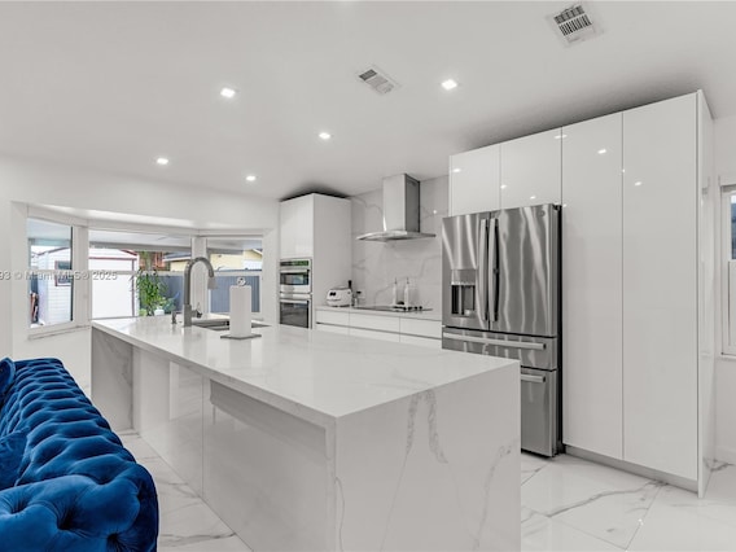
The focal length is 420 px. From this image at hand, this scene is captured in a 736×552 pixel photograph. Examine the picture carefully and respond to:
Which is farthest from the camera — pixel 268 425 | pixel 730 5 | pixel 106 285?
pixel 106 285

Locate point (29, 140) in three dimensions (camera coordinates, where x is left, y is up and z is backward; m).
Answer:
(2.67, 1.07, -3.29)

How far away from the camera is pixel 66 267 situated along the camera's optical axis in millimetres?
4379

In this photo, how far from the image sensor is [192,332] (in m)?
2.30

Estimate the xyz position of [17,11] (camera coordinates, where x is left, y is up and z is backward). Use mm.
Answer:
(1611, 1218, -1914)

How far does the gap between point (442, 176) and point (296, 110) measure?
2.01 meters

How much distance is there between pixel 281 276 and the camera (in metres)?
5.38

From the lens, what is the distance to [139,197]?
4.32 m

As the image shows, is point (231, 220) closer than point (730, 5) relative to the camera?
No

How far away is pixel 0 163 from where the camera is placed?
3.49 meters

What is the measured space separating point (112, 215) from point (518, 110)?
4.00 metres

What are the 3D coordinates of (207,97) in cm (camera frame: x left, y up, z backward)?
(107, 119, -279)

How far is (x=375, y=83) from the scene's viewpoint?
8.54 feet

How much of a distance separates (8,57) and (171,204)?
2346 millimetres

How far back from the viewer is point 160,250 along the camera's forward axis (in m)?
5.25

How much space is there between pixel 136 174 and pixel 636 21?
14.0 feet

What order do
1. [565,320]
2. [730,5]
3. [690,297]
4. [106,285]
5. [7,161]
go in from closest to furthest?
[730,5], [690,297], [565,320], [7,161], [106,285]

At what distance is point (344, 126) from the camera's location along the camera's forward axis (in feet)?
10.8

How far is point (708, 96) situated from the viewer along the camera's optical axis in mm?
2614

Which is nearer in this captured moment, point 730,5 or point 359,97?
point 730,5

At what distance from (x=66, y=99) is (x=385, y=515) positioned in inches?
125

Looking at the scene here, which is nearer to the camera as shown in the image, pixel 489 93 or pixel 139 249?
pixel 489 93

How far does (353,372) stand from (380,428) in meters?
0.35
